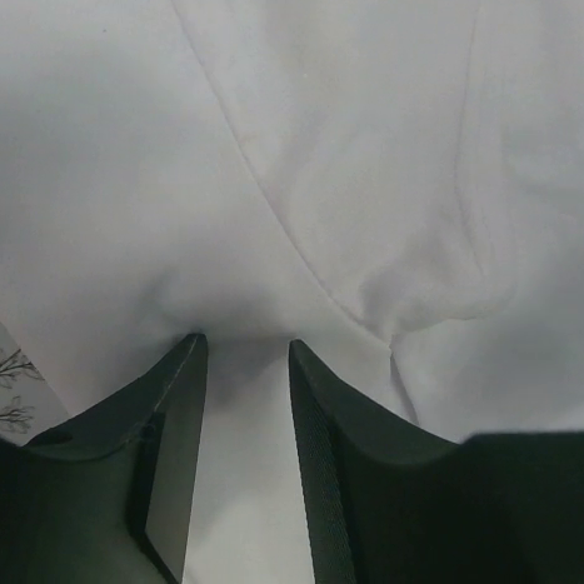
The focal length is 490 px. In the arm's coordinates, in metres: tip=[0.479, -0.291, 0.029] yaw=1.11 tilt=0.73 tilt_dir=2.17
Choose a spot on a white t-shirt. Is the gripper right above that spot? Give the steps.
White t-shirt: pixel (259, 165)
Where the gripper would land: (233, 338)
Gap right in the picture: about 0.008 m
Gap up in the picture: about 0.053 m
Picture right, in the arm's axes = (cos(yaw), sin(yaw)) = (cos(1.11), sin(1.11)) = (0.445, 0.896)
Picture up, in the arm's axes = (-sin(yaw), cos(yaw)) = (-0.896, 0.445)
Move = gap right * picture right + gap up * picture up = 0.008 * (0.445, 0.896) + 0.053 * (-0.896, 0.445) = (-0.044, 0.031) m
Target = tip + move = (0.479, -0.291) + (-0.044, 0.031) = (0.435, -0.260) m
Distance to move = sqrt((-0.044)^2 + 0.031^2) = 0.054 m
Lined up (within 0.02 m)? 0.054 >= 0.02, so no
